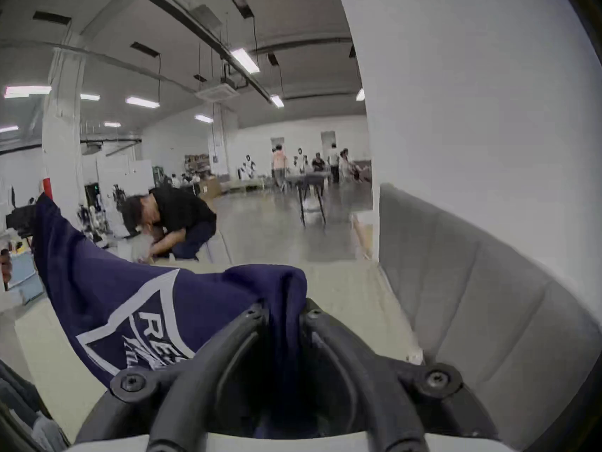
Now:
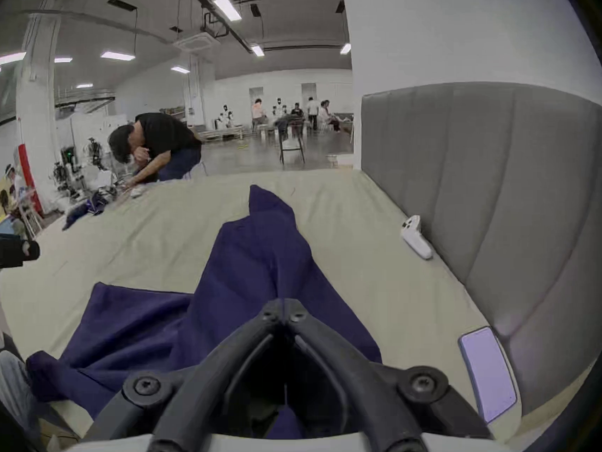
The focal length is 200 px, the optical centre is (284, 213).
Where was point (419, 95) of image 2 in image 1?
[441, 226]
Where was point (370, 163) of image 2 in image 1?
[387, 265]
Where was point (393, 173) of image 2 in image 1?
[408, 287]
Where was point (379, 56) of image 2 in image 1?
[398, 139]
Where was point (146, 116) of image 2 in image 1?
[161, 191]
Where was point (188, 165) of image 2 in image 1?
[204, 239]
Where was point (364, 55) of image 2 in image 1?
[383, 130]
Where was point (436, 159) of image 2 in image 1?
[447, 305]
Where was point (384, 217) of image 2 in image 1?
[392, 339]
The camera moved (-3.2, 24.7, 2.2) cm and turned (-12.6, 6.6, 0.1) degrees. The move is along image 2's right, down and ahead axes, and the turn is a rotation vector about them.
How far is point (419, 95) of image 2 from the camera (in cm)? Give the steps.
Same point in image 1: (441, 226)
Lens distortion: too large to triangulate
Estimated depth ~ 38.1 cm
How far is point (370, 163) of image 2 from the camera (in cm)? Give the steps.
Same point in image 1: (387, 265)
Lens distortion: too large to triangulate
Estimated depth ~ 83.1 cm
